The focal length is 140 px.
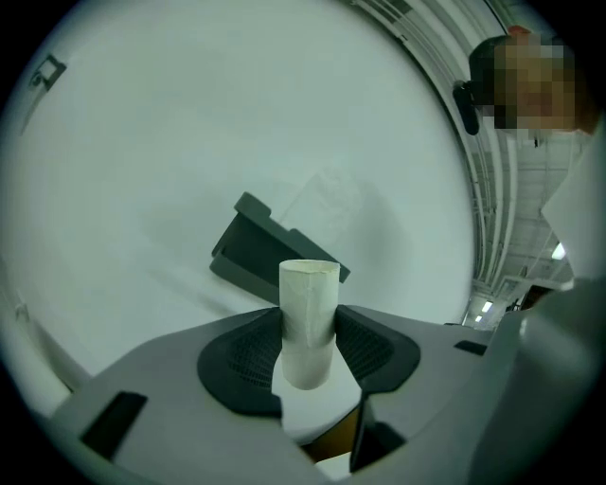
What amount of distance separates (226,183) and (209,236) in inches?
3.34

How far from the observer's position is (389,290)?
384 millimetres

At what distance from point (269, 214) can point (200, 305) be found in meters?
0.20

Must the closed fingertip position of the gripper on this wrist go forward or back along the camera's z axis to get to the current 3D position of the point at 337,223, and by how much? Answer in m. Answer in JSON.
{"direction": "forward", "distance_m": 0.064}

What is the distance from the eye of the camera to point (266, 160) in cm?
21.3

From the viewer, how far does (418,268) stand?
458 mm

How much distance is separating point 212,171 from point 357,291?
14.92 inches

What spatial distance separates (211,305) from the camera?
0.658 ft

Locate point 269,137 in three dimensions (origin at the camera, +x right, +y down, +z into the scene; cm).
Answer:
(-5.9, -17.7, 21.0)

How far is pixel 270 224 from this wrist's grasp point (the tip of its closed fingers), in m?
0.09

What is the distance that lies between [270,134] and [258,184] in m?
0.10

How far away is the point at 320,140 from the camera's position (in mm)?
247

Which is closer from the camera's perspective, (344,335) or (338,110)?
(344,335)

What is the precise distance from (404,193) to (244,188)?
17.15 inches

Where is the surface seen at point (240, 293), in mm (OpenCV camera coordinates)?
(-105, 87, 219)

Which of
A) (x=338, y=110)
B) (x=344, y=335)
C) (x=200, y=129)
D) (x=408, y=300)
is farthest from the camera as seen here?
(x=408, y=300)

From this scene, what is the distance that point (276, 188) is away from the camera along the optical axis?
226mm

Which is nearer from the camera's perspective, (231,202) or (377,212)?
(231,202)

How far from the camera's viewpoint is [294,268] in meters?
0.09

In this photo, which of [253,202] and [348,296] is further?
[348,296]

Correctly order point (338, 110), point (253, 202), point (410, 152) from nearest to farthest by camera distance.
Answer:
point (253, 202) → point (338, 110) → point (410, 152)

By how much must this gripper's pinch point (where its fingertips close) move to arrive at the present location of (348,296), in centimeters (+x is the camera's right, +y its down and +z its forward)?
(9.8, 7.6, 20.5)

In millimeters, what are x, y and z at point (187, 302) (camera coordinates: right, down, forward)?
(-190, 100, 184)

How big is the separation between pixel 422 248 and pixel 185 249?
68.9 centimetres

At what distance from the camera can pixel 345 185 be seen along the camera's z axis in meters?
0.17

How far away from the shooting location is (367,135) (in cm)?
29.4

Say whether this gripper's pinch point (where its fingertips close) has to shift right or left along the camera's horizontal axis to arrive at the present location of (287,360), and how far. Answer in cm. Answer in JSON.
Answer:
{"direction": "left", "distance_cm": 2.0}
